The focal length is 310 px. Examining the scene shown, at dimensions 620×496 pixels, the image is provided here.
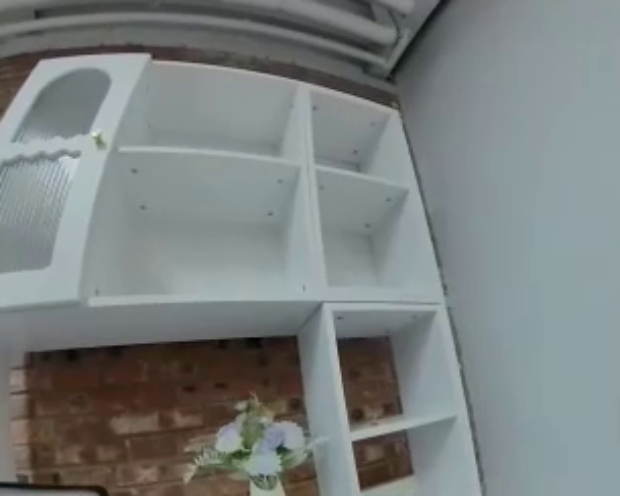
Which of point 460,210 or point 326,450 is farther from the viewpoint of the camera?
point 460,210

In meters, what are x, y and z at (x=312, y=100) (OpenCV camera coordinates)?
(-0.006, -0.417, 0.901)

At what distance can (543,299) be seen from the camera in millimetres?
644

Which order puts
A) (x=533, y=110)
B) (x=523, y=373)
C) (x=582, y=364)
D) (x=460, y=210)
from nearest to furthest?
(x=582, y=364) < (x=523, y=373) < (x=533, y=110) < (x=460, y=210)

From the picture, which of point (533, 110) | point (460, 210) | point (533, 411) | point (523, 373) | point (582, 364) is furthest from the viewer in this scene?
point (460, 210)

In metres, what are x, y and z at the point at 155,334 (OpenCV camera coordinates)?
(-0.332, 0.163, 0.632)

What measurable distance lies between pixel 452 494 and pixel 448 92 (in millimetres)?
1393

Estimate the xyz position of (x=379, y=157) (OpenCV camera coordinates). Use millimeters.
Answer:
(204, -288, 977)

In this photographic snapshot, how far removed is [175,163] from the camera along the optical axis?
67.3 cm

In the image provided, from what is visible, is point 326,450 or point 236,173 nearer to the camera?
point 326,450

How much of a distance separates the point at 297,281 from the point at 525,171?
708mm

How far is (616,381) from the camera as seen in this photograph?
0.41 m

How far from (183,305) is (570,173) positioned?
917 millimetres

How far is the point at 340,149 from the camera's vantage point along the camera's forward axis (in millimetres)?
1056

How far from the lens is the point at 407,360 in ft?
2.30

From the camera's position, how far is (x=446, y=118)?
1163mm

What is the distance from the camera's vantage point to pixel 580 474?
1.328 ft

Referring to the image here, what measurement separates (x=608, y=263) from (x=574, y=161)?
0.29 m

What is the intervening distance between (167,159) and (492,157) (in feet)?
2.94

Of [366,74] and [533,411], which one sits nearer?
[533,411]

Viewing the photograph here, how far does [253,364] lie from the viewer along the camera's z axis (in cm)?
75.6

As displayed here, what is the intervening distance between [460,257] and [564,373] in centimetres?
52.5

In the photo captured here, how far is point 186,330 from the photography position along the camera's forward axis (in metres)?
0.63
